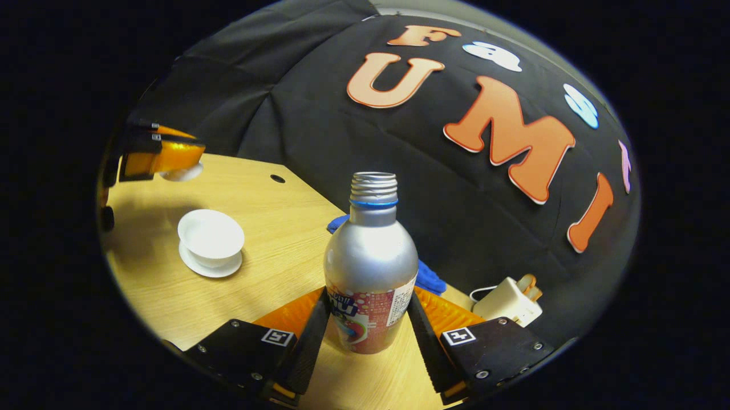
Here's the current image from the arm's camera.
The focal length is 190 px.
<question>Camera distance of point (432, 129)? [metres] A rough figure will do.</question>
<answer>Looks like 0.44 m.</answer>
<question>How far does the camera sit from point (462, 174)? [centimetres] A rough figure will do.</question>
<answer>I'd say 43 cm.</answer>
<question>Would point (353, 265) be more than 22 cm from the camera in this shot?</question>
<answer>no</answer>
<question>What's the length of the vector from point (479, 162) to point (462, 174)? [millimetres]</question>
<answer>Roughly 63 mm in a straight line.</answer>
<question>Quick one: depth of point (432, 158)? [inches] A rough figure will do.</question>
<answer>About 18 in.</answer>
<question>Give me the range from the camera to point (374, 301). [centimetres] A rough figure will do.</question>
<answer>Close to 10 cm.</answer>
